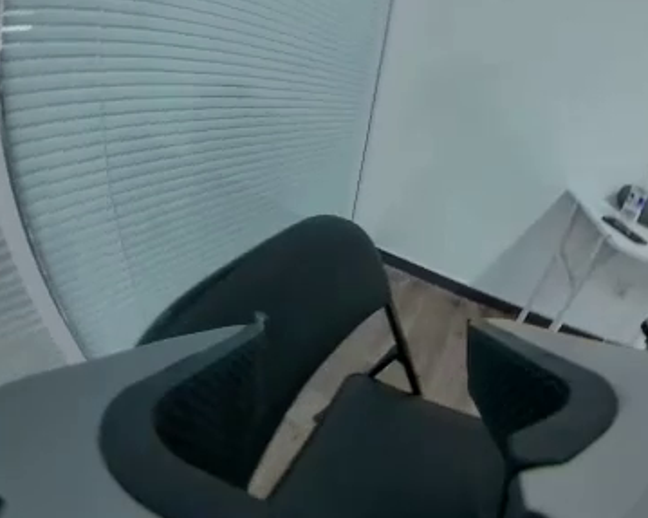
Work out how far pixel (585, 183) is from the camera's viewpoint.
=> 80.8 centimeters
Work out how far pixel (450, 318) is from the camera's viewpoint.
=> 130.3 centimeters
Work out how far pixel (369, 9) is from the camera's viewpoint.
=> 72.3 centimeters
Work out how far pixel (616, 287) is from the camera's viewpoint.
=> 88.7 centimeters
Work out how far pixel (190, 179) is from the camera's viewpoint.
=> 55.4 centimeters
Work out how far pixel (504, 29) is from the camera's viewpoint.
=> 65.8 centimeters
